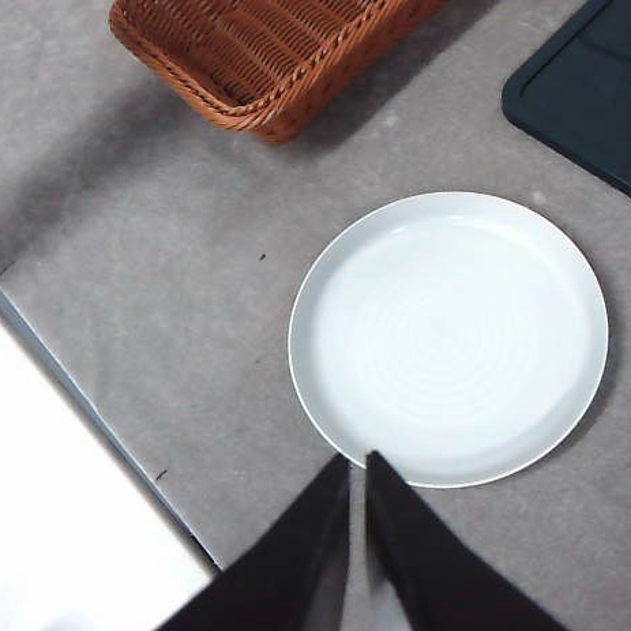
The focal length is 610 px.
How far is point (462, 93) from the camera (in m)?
0.441
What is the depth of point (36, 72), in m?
0.560
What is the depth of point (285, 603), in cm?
7.2
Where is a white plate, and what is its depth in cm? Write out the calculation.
Pixel: (449, 337)
Opposite edges: (288, 339), (608, 339)
Size in pixels = 608 − 288 = 320 px
True size ≈ 18.6 cm
Distance = focal length × true size ÷ size in pixels = 610 × 18.6 ÷ 320 = 35.5 cm
